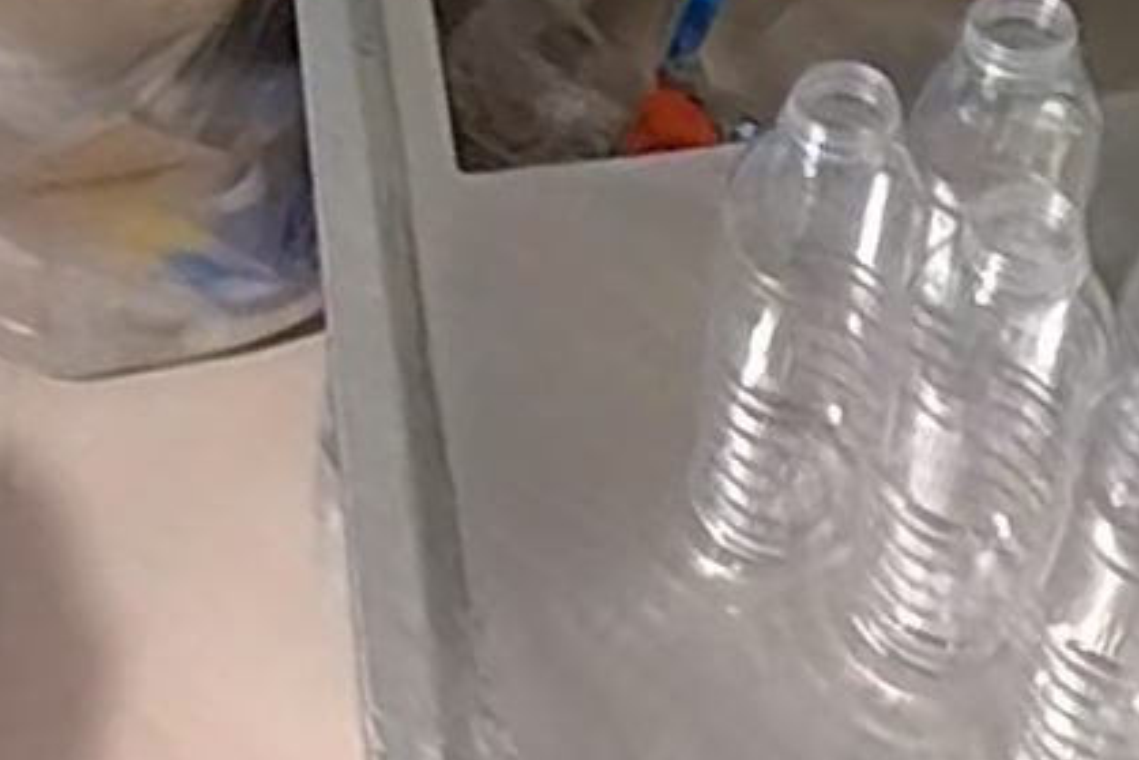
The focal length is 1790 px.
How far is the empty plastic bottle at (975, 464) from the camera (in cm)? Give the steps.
Edge pixels: (1044, 178), (913, 691)
Physical span: about 15.7 cm
Span in pixels = sqrt((1044 - 913)^2 + (691 - 178)^2) = 529 px
Depth = focal length * physical span / span in pixels = 1790 * 15.7 / 529 = 53.1 cm
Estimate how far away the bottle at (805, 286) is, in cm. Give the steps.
Edge pixels: (838, 61), (771, 567)
Physical span: about 15.9 cm
Span in pixels = sqrt((838 - 771)^2 + (567 - 61)^2) = 510 px
Depth = focal length * physical span / span in pixels = 1790 * 15.9 / 510 = 55.8 cm
